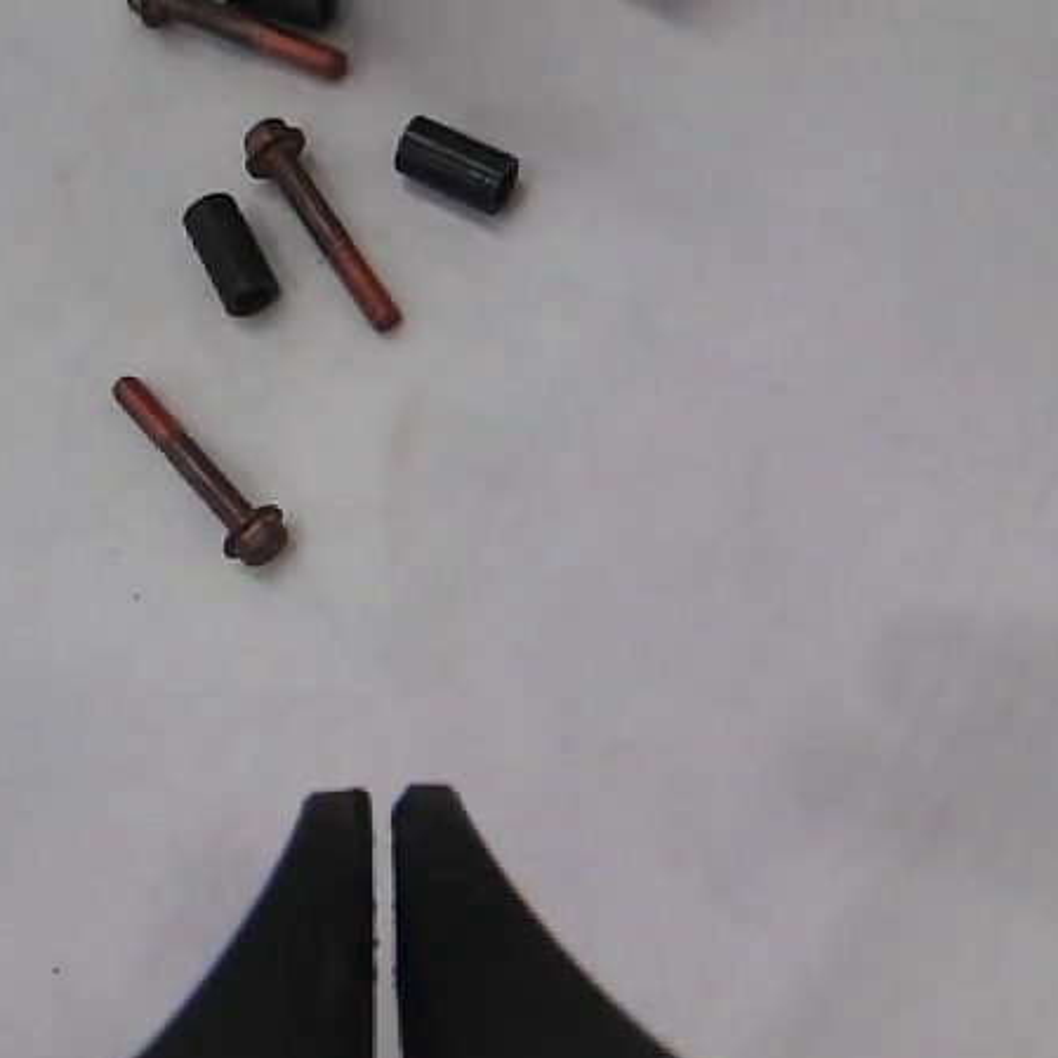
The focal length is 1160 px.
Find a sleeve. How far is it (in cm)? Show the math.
Position in the image: (229, 250)
Edges: (203, 199), (260, 313)
Apparent span = √((260 − 203)² + (313 − 199)²) = 127 px
Physical span ≈ 3.8 cm
Depth = focal length × physical span ÷ apparent span = 1160 × 3.8 ÷ 127 = 34.7 cm
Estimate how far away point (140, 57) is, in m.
0.382
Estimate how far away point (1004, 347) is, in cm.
31.7
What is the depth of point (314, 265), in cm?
35.7
